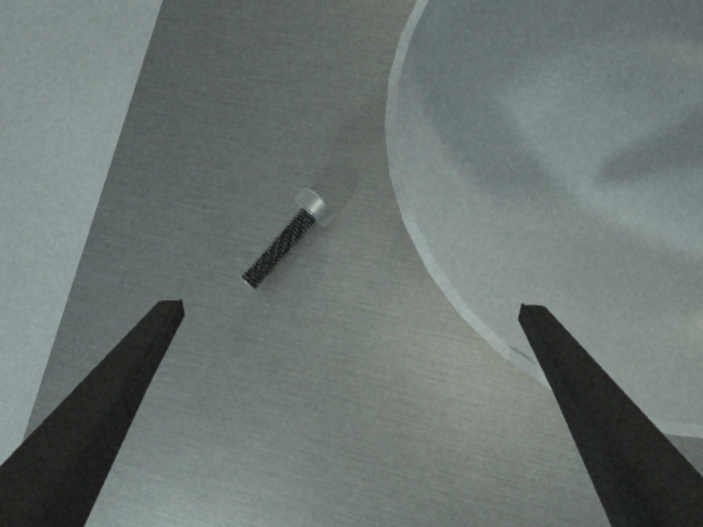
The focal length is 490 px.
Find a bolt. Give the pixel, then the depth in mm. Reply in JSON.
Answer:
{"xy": [291, 234], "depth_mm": 172}

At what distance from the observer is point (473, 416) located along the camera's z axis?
6.56 inches

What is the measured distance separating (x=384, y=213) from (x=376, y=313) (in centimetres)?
3.7

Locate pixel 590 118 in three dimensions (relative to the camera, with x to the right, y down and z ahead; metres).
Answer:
(0.086, -0.052, 0.177)

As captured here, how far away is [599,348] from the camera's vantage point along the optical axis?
150mm

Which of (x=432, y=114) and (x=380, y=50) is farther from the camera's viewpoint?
(x=380, y=50)

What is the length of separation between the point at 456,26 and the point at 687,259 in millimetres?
109

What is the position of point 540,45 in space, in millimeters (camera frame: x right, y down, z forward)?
(68, -78, 178)

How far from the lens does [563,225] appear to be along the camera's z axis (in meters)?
0.171

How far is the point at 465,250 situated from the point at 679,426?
72 mm

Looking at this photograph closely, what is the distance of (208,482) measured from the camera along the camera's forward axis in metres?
0.169

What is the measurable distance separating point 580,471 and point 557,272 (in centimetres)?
6.6

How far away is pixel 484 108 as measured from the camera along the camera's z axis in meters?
0.175

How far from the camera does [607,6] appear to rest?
17.5 cm

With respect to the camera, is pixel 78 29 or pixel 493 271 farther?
pixel 78 29

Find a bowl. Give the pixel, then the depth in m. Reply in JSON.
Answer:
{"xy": [585, 169], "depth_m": 0.174}

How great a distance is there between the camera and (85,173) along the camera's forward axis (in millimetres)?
194

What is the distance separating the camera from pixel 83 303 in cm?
18.3
